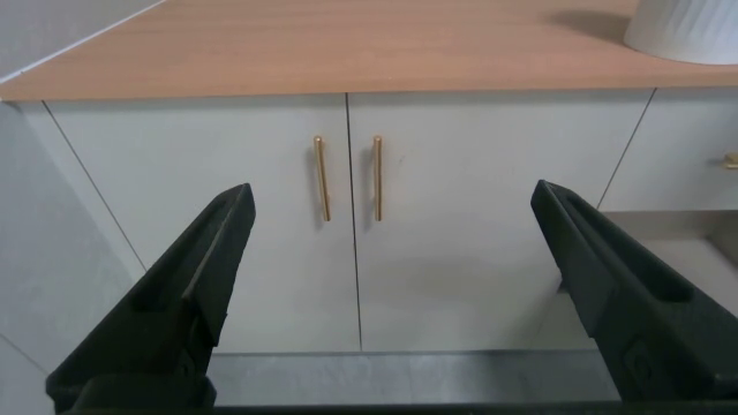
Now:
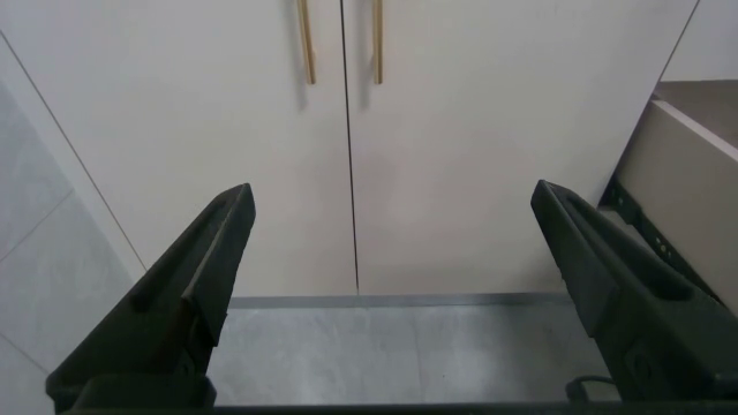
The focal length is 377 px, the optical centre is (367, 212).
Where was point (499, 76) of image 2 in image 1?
[473, 210]
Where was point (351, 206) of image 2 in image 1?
[356, 292]
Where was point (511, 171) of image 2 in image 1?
[486, 268]
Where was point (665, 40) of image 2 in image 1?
[601, 188]
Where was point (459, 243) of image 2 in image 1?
[445, 316]
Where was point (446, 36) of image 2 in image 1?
[431, 187]
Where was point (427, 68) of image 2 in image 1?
[416, 206]
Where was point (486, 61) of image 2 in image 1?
[462, 201]
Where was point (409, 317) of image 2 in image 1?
[405, 365]
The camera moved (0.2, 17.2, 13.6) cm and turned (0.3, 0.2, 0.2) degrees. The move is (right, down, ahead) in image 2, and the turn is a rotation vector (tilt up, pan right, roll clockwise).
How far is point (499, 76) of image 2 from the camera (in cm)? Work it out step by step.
In image 1: (473, 210)
Lens distortion: small
Corrected for the turn = (473, 210) rotated by (-0.3, -0.2, -0.2) degrees = (472, 212)
Parallax in y = 212 - 76 = 136 px
Pixels from centre = 212 - 212 = 0 px
Depth = (focal length * move down - pixels from centre * move ahead) / parallax = (377 * 17.2 - 0 * 13.6) / 136 = (6484.4 - 0) / 136 = 6484.4 / 136 = 47.7 cm
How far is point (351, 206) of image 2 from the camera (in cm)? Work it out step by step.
In image 1: (356, 292)
Lens distortion: small
Corrected for the turn = (356, 292) rotated by (-0.3, -0.2, -0.2) degrees = (355, 294)
Parallax in y = 294 - 206 = 88 px
Pixels from centre = 294 - 212 = 82 px
Depth = (focal length * move down - pixels from centre * move ahead) / parallax = (377 * 17.2 - 82 * 13.6) / 88 = (6484.4 - 1115.2) / 88 = 5369.2 / 88 = 61.0 cm
